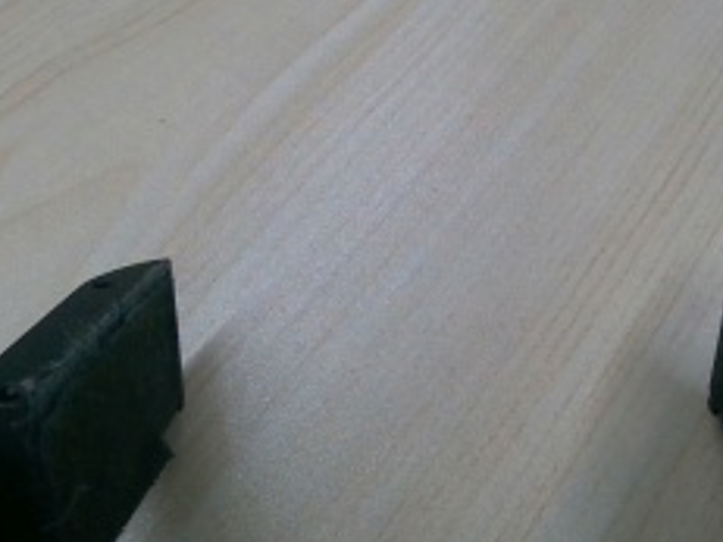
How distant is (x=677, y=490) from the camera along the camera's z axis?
97 millimetres

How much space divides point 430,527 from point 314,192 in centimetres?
5.9

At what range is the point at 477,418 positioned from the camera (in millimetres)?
103

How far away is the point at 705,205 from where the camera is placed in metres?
0.12

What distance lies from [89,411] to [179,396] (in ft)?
0.11

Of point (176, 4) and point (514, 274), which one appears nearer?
point (514, 274)

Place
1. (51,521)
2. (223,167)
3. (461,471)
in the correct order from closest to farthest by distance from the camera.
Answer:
(51,521), (461,471), (223,167)

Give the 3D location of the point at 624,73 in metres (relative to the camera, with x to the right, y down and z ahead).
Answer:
(0.053, -0.040, 0.133)

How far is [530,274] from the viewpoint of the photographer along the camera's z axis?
11.3 centimetres

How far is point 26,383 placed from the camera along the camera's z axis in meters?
0.06

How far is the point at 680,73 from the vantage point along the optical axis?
0.437 feet

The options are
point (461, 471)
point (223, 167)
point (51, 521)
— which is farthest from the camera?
point (223, 167)

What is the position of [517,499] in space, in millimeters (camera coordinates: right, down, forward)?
(23, 33, 97)

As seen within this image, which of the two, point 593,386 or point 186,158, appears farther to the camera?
point 186,158

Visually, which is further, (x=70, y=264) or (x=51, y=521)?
(x=70, y=264)

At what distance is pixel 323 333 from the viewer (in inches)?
4.31

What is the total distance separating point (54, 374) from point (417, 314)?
5.9 centimetres

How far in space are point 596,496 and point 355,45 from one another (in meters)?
0.10

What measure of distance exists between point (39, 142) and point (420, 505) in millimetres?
94

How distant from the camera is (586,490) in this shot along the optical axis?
98 mm

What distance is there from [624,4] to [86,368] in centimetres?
13.0

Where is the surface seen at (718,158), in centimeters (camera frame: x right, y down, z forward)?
(6.7, -2.1, 12.3)

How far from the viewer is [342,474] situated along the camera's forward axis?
0.10m
